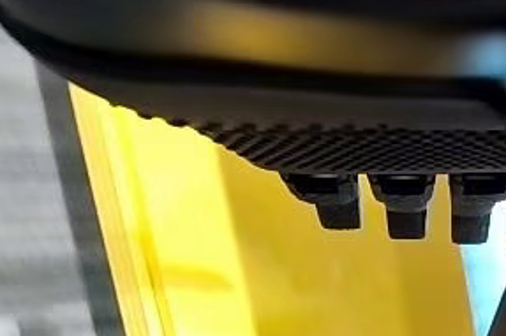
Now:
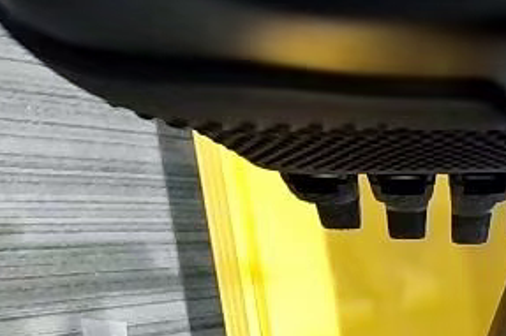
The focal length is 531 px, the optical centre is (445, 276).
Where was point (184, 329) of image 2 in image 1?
[86, 328]
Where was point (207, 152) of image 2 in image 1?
[91, 137]
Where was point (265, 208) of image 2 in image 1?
[159, 196]
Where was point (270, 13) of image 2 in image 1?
on the gripper
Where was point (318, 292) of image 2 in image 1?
[224, 283]
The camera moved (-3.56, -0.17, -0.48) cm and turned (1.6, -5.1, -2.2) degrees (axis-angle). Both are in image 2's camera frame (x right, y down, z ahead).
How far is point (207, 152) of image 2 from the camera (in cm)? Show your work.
Match in image 1: (91, 137)
Lens distortion: small
Without the rotation = (91, 137) rotated by (-1.6, 5.1, 2.2) degrees = (163, 148)
Disparity in x = 163 - 207 = -44 px
Pixels from centre = 163 - 445 = -282 px
Depth = (focal length · move right - pixels from centre · move ahead) / disparity = (531 · (-3.56) - (-282) · (-0.48)) / (-44) = (-1890.36 - 135.36) / (-44) = -2025.72 / (-44) = 46.0 cm
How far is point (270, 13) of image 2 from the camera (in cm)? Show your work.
Match in image 1: it moves with the camera, so can't triangulate
Depth ≈ 4.8 cm
